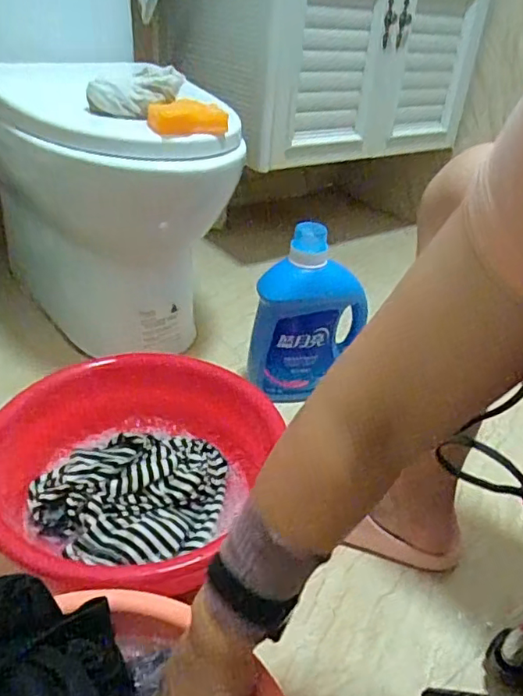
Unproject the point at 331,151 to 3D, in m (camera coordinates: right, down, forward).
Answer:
(0.155, -0.436, 1.237)

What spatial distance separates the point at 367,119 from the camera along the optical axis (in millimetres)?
1233

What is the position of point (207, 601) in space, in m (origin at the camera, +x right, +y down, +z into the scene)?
(-0.042, 0.195, 0.433)

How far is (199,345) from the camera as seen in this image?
1.044m

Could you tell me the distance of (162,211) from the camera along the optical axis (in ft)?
2.770

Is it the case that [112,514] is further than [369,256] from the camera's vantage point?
No

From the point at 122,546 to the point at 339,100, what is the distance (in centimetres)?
95.7

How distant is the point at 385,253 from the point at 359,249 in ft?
0.238

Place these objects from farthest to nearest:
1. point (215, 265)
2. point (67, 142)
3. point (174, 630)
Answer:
point (215, 265) > point (67, 142) > point (174, 630)

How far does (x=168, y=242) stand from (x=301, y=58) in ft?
1.556

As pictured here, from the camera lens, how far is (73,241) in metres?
1.000

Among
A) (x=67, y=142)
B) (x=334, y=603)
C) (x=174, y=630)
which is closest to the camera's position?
(x=174, y=630)

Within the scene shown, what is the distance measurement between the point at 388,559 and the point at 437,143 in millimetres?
1109

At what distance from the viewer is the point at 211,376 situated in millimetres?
804

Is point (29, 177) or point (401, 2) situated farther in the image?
point (401, 2)

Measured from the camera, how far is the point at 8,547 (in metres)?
0.545

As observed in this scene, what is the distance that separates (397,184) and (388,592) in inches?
42.37

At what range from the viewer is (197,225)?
2.846ft

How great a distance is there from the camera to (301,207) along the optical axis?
133.6 cm

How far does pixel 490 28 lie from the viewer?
1208 millimetres

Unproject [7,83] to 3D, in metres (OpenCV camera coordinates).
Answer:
(-0.447, -0.465, 0.978)

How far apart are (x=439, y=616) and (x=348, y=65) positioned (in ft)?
3.311
